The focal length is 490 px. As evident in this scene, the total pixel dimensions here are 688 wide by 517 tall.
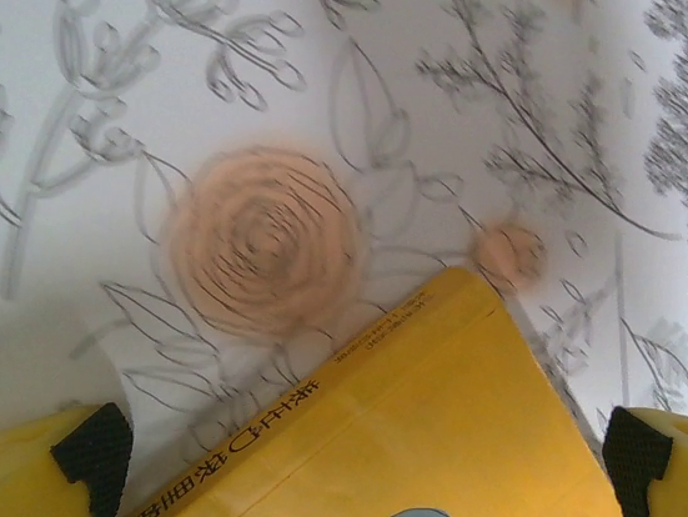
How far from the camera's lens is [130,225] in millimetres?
92

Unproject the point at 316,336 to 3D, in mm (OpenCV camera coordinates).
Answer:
(-6, 17, 105)

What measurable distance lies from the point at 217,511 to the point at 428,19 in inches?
4.29

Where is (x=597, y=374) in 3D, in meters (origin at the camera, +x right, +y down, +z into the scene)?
(0.068, 0.031, 0.128)

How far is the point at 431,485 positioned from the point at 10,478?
0.253ft

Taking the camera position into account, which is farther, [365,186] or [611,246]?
[611,246]

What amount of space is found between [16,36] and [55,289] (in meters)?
0.044

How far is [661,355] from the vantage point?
0.436ft

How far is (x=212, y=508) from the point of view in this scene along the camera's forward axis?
90mm

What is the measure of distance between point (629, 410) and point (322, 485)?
2.33 inches

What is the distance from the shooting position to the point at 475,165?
112 millimetres

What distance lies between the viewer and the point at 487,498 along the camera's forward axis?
11.1cm

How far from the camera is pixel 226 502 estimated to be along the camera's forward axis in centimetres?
9.1

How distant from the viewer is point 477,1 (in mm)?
108

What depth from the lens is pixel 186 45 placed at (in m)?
0.092

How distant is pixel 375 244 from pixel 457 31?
0.051 meters

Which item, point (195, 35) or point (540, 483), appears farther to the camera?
point (540, 483)

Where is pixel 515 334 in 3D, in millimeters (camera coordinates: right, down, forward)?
(39, 17, 111)

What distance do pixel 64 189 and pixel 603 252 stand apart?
0.125 m

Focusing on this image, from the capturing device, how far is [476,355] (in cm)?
10.7

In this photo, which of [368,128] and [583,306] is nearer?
[368,128]
